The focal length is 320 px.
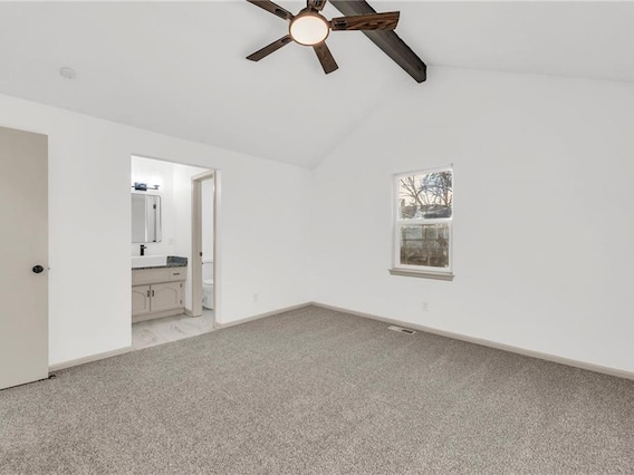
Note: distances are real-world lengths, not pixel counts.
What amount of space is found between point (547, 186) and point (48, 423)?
14.6 ft

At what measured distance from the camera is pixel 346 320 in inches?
175

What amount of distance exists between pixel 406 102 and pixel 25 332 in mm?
4626

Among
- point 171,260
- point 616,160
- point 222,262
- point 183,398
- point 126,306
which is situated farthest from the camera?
point 171,260

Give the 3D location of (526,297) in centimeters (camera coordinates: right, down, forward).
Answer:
(212, 61, 328)

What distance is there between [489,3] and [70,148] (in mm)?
3639

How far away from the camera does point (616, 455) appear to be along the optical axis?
1807 millimetres

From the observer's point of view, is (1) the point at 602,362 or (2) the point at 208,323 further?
(2) the point at 208,323

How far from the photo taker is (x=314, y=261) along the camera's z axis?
533cm

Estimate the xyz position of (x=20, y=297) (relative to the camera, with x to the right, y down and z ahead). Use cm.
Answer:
(-240, 48, 256)

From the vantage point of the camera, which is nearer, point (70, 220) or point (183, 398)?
point (183, 398)

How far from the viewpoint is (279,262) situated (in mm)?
4875

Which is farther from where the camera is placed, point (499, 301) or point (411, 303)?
point (411, 303)

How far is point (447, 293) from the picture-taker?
3.84 meters

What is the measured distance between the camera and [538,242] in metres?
3.19

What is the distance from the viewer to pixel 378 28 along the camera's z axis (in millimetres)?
2066

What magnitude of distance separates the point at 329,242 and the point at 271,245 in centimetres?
95

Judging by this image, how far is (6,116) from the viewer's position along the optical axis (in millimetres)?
2570

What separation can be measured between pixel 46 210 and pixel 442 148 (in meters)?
4.05

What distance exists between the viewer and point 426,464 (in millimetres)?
1718

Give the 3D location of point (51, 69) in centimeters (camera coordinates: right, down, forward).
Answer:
(-207, -131, 247)

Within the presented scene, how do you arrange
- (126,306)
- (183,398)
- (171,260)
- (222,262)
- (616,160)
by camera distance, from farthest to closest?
(171,260) → (222,262) → (126,306) → (616,160) → (183,398)

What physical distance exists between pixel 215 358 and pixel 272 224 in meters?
2.17
